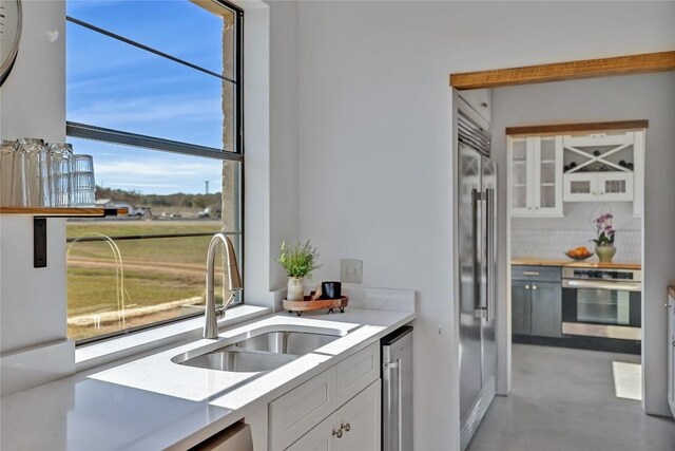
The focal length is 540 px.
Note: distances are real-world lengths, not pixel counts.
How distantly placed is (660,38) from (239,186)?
2.03 m

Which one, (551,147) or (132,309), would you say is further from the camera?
(551,147)

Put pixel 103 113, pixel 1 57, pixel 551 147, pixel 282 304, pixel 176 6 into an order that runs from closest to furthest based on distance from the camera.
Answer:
pixel 1 57 < pixel 103 113 < pixel 176 6 < pixel 282 304 < pixel 551 147

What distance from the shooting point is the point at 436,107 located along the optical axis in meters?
2.68

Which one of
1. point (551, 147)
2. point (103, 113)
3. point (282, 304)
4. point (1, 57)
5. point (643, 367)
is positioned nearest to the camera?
point (1, 57)

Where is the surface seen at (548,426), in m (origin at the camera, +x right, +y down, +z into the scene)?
(1.39, 1.31, 3.52)

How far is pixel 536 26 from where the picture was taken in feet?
8.16

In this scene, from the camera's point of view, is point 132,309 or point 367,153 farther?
point 367,153

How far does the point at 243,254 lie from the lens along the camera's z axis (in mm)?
2764

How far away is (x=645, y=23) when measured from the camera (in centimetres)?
232

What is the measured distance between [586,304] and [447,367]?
132 inches

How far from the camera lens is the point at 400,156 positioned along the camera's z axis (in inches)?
109

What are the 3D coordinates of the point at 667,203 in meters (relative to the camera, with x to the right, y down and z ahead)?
(2.17, -0.15, 3.54)

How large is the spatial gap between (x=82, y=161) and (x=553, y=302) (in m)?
5.04

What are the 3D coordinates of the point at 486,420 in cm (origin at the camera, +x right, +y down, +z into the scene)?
(100, 131, 360)

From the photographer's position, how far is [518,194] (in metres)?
5.91

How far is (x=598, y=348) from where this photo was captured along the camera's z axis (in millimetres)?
5445

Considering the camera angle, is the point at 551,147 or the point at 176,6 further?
the point at 551,147

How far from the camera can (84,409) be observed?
1.36 m

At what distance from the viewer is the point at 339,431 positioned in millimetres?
1944

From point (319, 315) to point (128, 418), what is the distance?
139cm

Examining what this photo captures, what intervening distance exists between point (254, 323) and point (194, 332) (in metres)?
0.33

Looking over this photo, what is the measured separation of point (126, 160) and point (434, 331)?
1.65 meters
